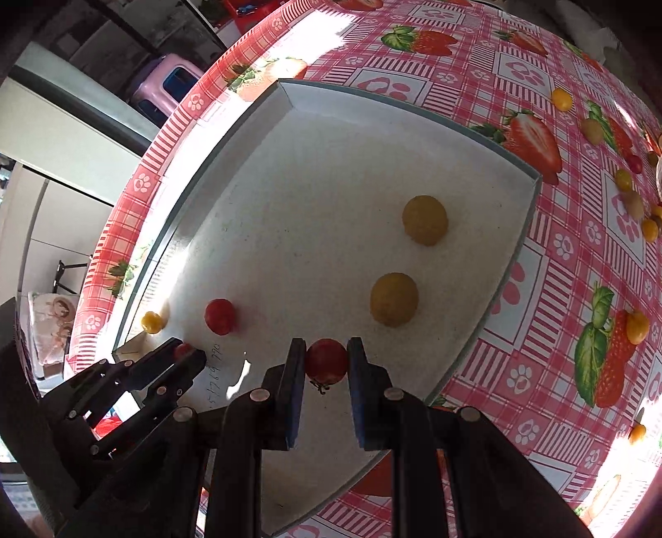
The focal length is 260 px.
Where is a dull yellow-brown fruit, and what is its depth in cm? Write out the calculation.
Position in the image: (394, 296)
Opposite edges: (394, 272), (394, 327)
Size in pixels = 327 − 272 = 55 px
Real size ≈ 2.7 cm
Depth = focal length × real size / size in pixels = 260 × 2.7 / 55 = 12.8 cm
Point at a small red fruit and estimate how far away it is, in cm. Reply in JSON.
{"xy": [327, 359], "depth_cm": 11.5}
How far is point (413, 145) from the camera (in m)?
0.15
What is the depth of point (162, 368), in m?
0.15
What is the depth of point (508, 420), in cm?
10.9
